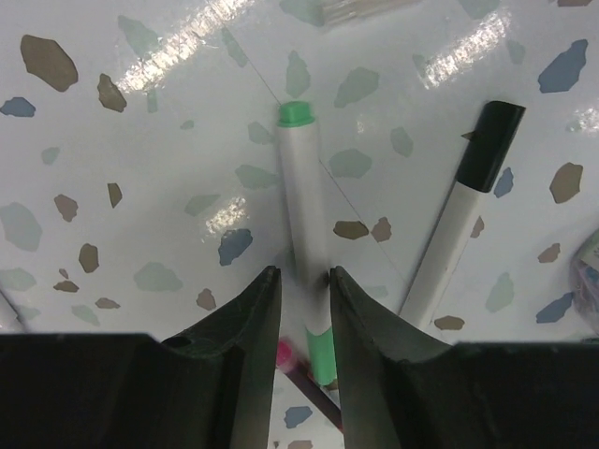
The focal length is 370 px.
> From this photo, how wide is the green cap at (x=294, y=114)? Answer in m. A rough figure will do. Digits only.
0.01
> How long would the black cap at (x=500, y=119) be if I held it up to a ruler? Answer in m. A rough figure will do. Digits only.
0.03
